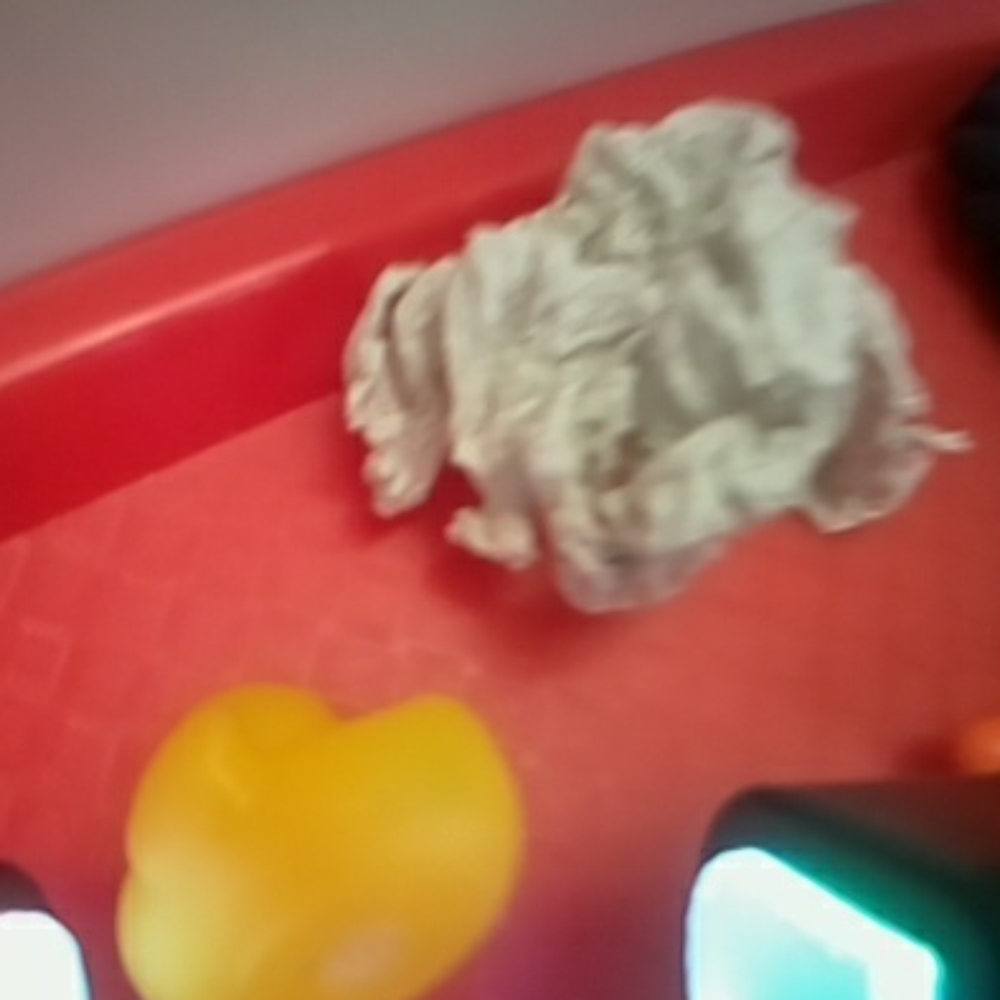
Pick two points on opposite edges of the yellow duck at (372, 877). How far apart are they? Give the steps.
Actual span ≈ 3.1 cm
Opposite edges: (126, 860), (513, 888)
Span in pixels = √((513 − 126)² + (888 − 860)²) = 388 px
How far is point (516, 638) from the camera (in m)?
0.09
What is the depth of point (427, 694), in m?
0.09
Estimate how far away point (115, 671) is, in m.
0.09
